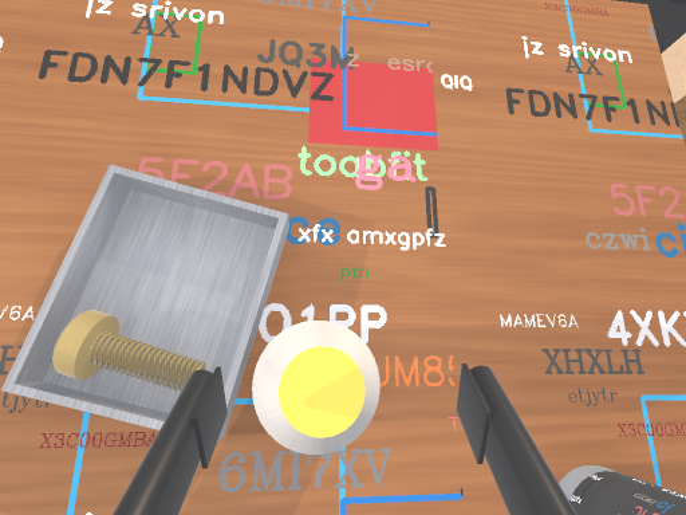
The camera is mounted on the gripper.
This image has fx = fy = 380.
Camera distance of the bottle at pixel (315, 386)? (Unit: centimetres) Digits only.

13.3

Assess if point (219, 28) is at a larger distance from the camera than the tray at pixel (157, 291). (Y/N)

Y

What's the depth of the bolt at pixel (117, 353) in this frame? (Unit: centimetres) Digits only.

21.5

